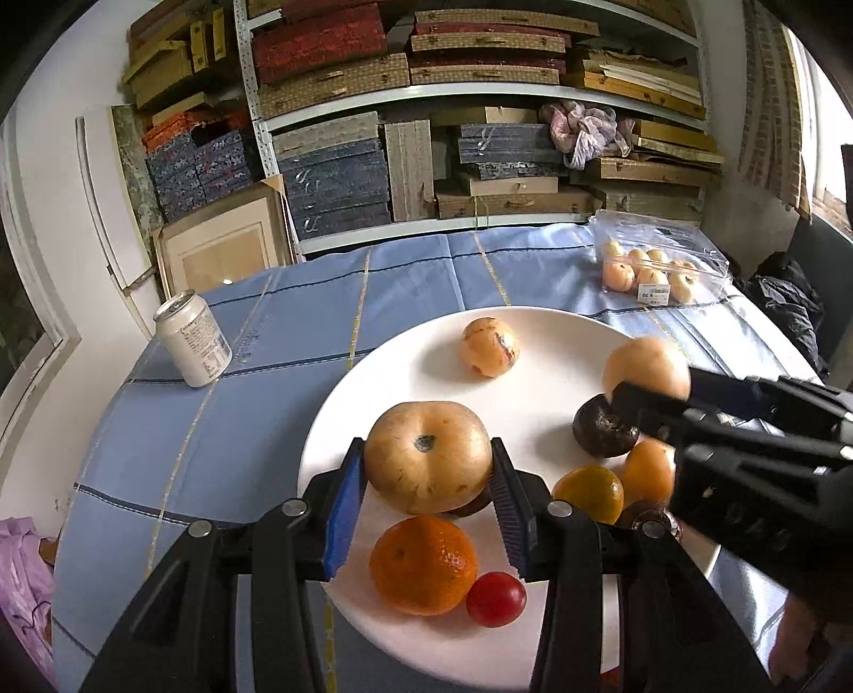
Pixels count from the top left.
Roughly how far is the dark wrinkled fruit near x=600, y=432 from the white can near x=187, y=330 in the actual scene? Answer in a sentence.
The segment joining the dark wrinkled fruit near x=600, y=432 and the white can near x=187, y=330 has a length of 34.4 centimeters.

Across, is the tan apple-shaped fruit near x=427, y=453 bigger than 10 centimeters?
no

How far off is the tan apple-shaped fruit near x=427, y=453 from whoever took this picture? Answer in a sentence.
The range from the camera to the tan apple-shaped fruit near x=427, y=453 is 10.3 centimeters.

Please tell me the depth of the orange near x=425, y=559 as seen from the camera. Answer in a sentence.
From the lens, the orange near x=425, y=559 is about 11.3 centimeters away.

